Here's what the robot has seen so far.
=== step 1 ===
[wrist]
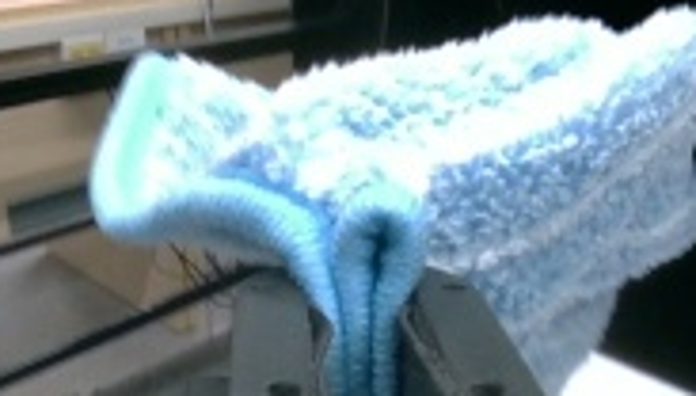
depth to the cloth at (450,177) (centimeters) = 11.8
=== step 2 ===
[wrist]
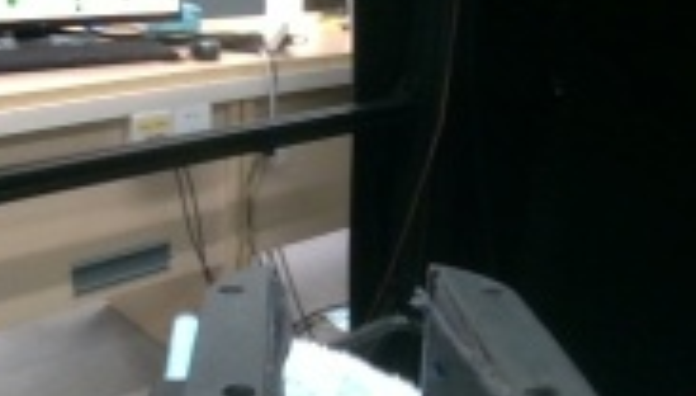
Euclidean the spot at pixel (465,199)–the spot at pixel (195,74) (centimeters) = 54.0
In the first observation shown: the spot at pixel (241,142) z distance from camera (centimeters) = 10.9
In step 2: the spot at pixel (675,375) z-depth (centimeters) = 143.0
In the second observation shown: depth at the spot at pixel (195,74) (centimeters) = 151.8
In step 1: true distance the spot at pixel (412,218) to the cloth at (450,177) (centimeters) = 1.9
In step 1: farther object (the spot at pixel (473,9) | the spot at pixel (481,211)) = spot at pixel (473,9)
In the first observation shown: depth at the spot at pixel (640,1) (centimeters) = 132.5
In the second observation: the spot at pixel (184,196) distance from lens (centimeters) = 158.7
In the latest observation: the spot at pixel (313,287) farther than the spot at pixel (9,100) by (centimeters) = 70.0
